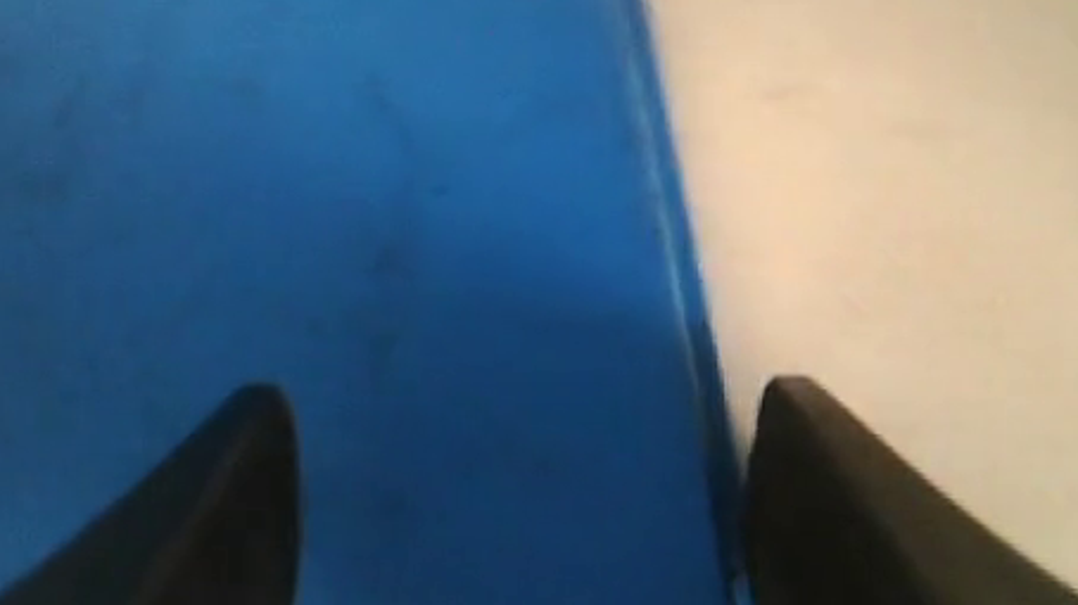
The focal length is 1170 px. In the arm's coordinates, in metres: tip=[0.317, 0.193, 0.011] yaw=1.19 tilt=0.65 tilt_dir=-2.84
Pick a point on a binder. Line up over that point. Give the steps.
Binder: at (198, 65)
Spot straight below the gripper: (553, 461)
Error right in the picture ~ -0.052 m
Error up in the picture ~ 0.047 m
Picture right, in the arm's axes = (cos(yaw), sin(yaw)) = (cos(1.19), sin(1.19)) = (0.372, 0.928)
Picture up, in the arm's axes = (-sin(yaw), cos(yaw)) = (-0.928, 0.372)
Move = error right * picture right + error up * picture up = -0.052 * (0.372, 0.928) + 0.047 * (-0.928, 0.372) = (-0.063, -0.031) m
New position = tip + move = (0.317, 0.193) + (-0.063, -0.031) = (0.254, 0.162) m
Length of the move = sqrt((-0.063)**2 + (-0.031)**2) = 0.070 m
Lined up before the move (within 0.02 m)? 0.070 >= 0.02, so no
